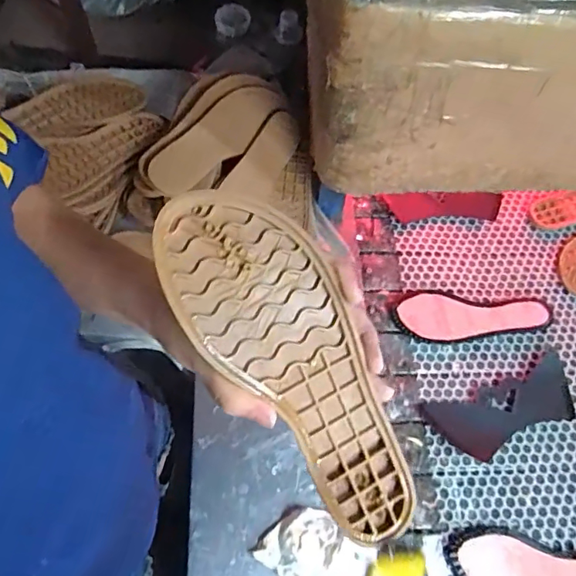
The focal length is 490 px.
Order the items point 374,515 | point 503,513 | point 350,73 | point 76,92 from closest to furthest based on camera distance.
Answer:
point 374,515 < point 350,73 < point 503,513 < point 76,92

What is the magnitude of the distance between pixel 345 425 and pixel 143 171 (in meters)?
0.452

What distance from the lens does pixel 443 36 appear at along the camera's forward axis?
0.463 metres

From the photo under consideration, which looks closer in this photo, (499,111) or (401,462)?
(401,462)

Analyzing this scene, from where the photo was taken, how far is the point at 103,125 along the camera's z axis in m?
0.678

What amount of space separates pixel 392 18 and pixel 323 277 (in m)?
0.299

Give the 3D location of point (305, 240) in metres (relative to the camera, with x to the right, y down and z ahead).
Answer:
(0.010, -0.027, 0.284)

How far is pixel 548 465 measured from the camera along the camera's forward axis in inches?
25.19

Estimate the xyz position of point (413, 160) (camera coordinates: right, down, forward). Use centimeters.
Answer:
(15.3, -15.5, 60.0)

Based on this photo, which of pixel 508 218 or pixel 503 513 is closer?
pixel 503 513

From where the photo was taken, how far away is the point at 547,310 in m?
0.723

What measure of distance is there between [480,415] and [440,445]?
70 millimetres

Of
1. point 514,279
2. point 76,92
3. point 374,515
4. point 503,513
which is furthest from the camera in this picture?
point 514,279

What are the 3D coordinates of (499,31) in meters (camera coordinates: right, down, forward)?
(0.198, -0.240, 0.459)

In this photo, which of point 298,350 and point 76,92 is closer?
point 298,350

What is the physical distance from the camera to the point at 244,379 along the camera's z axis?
10.85 inches

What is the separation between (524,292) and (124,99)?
658 mm

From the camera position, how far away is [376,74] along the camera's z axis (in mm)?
500

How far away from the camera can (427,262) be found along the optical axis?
0.762m

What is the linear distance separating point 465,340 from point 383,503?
0.442 m

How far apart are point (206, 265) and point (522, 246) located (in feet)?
2.171

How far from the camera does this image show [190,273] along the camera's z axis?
269 millimetres

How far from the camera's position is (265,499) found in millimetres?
580
